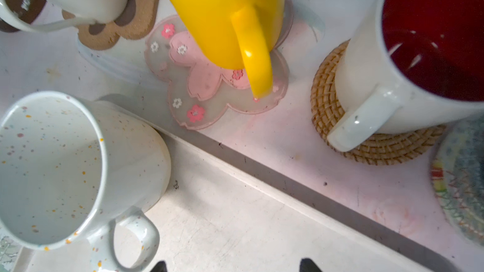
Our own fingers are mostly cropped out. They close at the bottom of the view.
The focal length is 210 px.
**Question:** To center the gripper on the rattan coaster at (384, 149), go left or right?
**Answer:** right

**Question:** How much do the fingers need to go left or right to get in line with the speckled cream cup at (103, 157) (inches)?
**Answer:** left: 2.8 inches

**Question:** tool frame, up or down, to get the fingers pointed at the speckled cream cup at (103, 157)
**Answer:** up

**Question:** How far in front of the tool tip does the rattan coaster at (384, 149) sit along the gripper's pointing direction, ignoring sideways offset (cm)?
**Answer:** approximately 9.5 centimetres

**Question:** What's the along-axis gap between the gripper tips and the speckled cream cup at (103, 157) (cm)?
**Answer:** approximately 4.0 centimetres

